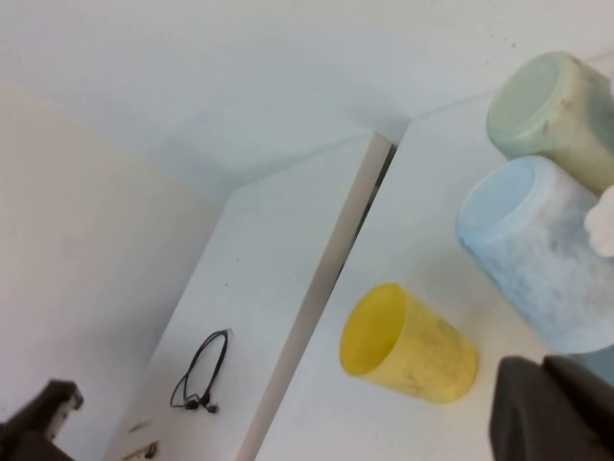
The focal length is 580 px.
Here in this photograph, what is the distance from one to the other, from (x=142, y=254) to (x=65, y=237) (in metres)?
0.189

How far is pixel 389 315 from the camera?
46.8cm

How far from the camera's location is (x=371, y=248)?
702 millimetres

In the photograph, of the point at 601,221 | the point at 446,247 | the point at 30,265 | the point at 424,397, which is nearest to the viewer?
the point at 601,221

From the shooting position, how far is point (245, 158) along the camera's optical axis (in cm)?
120.8

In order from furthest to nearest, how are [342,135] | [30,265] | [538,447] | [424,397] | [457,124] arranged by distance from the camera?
[30,265] > [342,135] > [457,124] > [424,397] > [538,447]

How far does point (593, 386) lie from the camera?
0.329 feet

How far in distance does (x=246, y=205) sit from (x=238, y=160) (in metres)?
0.101

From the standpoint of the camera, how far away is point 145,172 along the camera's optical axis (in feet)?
5.022

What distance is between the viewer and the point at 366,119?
0.846 m

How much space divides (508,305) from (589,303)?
0.184 meters

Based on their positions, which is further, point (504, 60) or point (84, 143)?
point (84, 143)

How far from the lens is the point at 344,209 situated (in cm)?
85.0

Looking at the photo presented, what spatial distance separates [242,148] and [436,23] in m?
0.626

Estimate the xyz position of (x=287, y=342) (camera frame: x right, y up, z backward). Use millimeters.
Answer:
(-24, -134, -782)

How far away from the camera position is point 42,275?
1426 millimetres

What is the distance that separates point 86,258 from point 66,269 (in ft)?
0.174

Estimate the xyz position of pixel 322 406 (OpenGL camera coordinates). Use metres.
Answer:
(0.019, -0.173, -0.615)

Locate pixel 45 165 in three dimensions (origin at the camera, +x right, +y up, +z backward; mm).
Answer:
(-632, 188, -1429)

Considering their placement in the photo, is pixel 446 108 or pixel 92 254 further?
pixel 92 254

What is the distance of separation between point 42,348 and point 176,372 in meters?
0.497

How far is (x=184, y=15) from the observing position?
0.792 m
